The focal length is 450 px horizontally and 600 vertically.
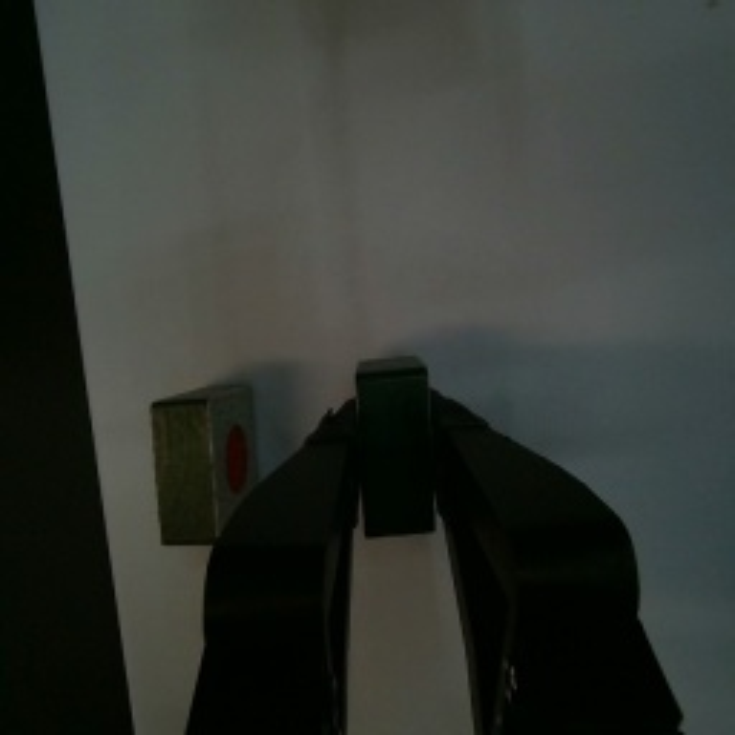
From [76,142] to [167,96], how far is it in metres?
0.046

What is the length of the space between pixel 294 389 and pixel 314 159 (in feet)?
0.235

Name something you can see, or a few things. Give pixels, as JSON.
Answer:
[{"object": "dark sushi block", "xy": [391, 449]}]

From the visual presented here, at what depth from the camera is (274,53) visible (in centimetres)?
18.2

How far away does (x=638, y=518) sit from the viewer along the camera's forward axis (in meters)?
0.176

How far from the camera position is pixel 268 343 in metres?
0.191

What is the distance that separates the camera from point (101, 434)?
0.185 meters

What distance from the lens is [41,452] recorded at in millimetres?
191

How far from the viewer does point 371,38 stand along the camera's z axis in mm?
177

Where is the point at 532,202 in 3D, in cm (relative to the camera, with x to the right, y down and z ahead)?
(6.3, -4.8, 17.3)

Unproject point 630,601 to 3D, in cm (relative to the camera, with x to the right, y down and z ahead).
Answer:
(4.2, 2.8, 7.1)

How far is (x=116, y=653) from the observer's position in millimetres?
210

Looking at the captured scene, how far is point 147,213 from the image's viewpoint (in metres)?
0.193

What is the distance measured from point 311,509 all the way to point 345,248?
11.4cm

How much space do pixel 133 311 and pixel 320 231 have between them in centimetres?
8.8
